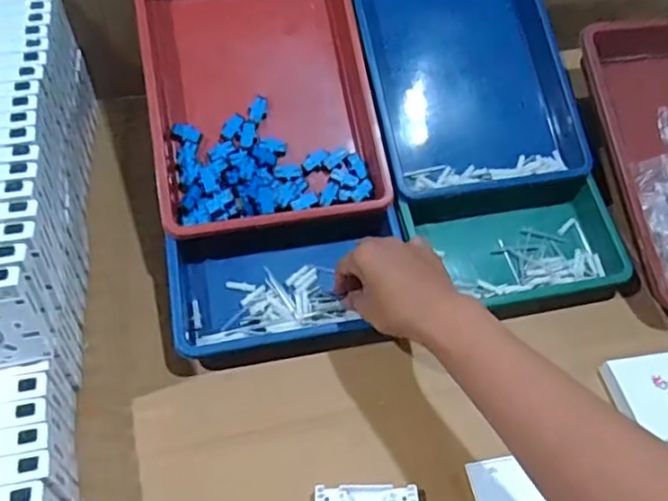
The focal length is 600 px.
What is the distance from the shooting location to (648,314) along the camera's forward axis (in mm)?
651

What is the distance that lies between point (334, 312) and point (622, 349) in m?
0.318

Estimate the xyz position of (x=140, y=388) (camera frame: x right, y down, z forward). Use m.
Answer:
(-0.181, 0.129, 0.566)

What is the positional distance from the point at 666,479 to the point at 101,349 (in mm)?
483

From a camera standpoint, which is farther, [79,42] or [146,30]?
[79,42]

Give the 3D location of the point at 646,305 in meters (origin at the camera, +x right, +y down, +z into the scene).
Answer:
(0.346, 0.061, 0.653)

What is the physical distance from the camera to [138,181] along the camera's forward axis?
0.725 metres

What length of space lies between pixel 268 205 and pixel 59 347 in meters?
0.234

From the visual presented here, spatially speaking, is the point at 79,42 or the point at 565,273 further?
the point at 79,42

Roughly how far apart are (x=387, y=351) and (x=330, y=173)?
0.671 feet

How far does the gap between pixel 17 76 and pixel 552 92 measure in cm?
57.2

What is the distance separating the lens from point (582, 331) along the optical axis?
0.670 meters

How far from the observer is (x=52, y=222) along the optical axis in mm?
521

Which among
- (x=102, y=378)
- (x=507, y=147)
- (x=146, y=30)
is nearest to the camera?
(x=102, y=378)

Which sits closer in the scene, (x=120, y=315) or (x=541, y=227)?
(x=120, y=315)

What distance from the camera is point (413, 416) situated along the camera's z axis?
1.836ft

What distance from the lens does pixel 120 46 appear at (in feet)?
2.419

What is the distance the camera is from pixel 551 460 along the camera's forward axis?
385mm

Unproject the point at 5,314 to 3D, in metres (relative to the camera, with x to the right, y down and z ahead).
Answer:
(-0.240, 0.047, 0.444)

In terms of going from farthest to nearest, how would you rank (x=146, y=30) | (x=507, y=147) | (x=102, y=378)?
(x=507, y=147) → (x=146, y=30) → (x=102, y=378)

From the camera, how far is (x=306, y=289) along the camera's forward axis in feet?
2.039

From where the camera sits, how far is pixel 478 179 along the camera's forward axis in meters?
0.682

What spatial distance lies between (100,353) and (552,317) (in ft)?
1.605
